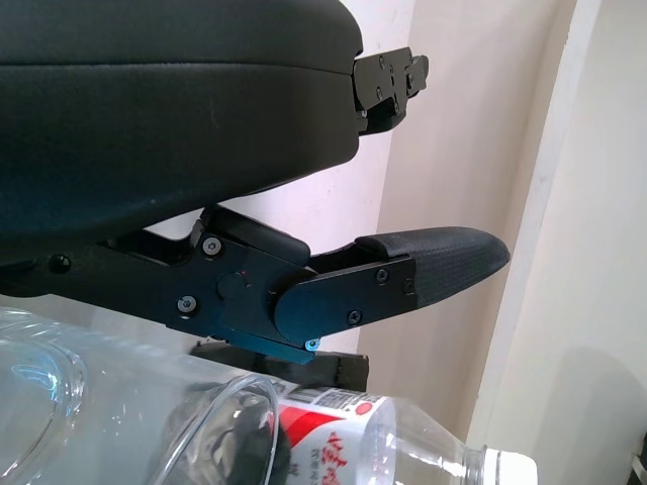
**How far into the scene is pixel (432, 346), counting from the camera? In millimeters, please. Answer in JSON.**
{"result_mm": 610}

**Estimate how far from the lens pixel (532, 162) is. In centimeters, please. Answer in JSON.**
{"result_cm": 43.9}

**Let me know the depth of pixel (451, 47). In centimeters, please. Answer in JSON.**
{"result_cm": 56.4}

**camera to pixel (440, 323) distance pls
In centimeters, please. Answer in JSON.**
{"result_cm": 60.4}

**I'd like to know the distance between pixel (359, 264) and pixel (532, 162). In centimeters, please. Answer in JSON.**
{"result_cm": 41.4}

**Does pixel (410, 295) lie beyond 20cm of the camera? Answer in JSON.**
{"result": false}

